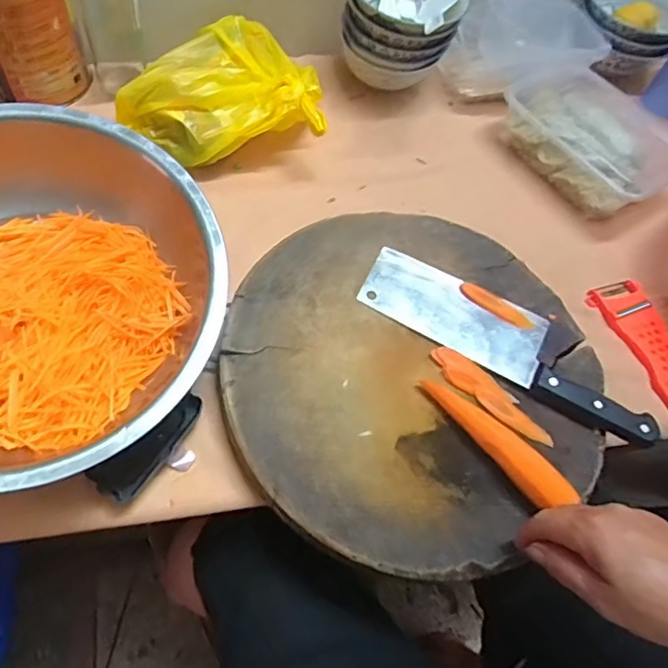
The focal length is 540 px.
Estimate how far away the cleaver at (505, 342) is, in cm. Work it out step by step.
Edges: (368, 272), (661, 434)
Physical size ≈ 33.4 cm
Size in the image = sqrt((661 - 368)^2 + (434 - 272)^2) = 335 px
Depth = focal length * physical size / size in the image = 540 * 33.4 / 335 = 53.8 cm
